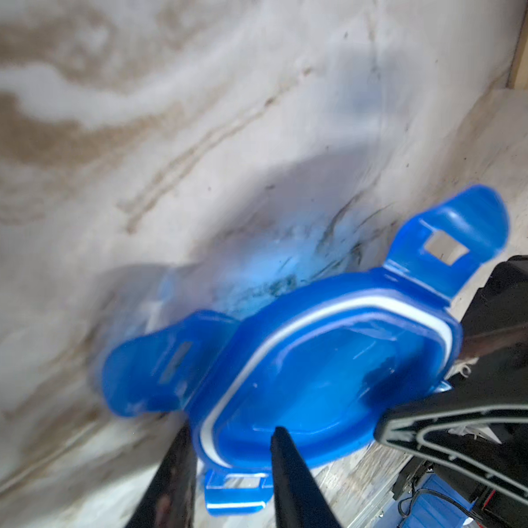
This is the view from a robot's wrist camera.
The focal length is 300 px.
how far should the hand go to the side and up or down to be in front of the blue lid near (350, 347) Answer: Move 3.5 cm right and 2.9 cm up to align with the blue lid near (350, 347).
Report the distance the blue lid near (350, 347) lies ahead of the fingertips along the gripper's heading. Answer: Estimated 0.9 cm.
